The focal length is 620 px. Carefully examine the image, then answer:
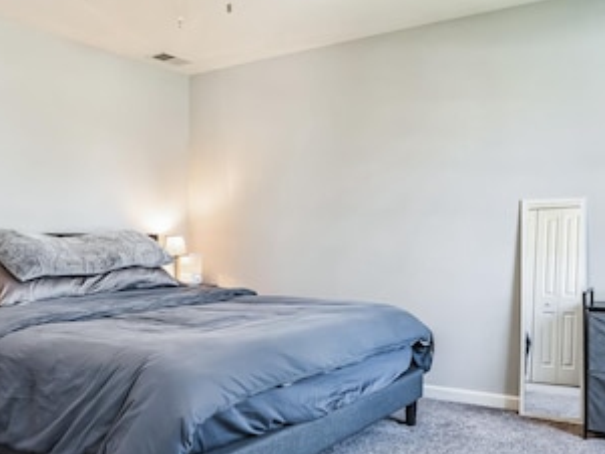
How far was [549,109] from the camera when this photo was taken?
4.20 m

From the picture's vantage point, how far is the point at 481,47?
14.5 ft

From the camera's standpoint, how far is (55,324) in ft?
9.54

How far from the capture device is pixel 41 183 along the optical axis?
4355mm

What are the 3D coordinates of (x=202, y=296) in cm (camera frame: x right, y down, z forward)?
(-66, 45, 397)

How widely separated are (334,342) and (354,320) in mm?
337

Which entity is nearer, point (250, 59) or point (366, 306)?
point (366, 306)

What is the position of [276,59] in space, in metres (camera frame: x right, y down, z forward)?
(-0.24, -1.38, 5.24)

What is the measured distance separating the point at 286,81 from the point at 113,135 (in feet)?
4.86

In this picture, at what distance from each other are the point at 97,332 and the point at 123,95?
2.90 metres

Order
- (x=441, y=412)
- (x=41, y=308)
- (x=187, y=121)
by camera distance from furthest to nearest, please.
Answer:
(x=187, y=121)
(x=441, y=412)
(x=41, y=308)

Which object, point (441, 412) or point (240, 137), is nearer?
point (441, 412)

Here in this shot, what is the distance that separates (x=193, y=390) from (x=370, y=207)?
2.96 meters

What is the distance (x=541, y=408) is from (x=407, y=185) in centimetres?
175

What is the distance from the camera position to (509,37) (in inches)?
170

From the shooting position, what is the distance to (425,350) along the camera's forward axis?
3.85 meters

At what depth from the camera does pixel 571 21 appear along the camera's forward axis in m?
4.14

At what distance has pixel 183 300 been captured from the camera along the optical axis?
3.79 meters

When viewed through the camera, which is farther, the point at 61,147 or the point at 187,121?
the point at 187,121

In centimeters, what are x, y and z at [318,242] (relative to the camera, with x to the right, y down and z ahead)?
(11, 13, 501)

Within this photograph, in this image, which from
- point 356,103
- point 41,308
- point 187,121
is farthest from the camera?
point 187,121

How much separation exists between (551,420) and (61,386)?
3038mm

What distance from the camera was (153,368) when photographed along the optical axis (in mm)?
2135
